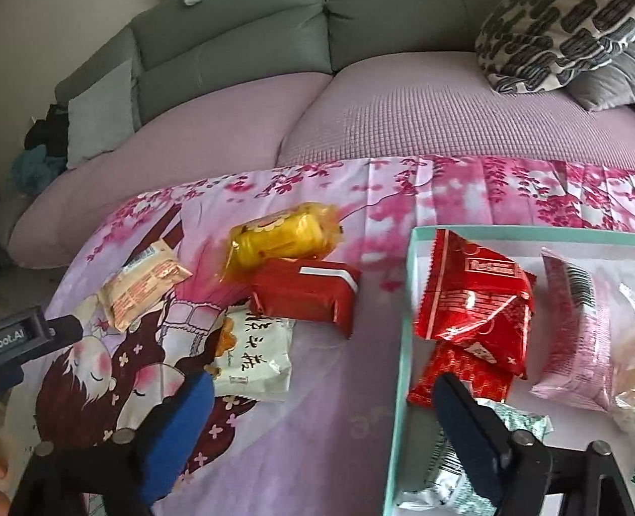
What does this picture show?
Small wrapped snack packets lie on a pink floral tablecloth and in a shallow tray, with black gripper parts in front and a sofa behind.
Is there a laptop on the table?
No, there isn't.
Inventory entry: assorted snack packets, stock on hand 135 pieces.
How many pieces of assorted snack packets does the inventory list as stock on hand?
The inventory lists 135 pieces.
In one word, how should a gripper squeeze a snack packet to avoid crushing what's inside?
Gently
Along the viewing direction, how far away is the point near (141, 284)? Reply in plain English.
Looking through the camera, the point near (141, 284) is about 25.3 centimeters away.
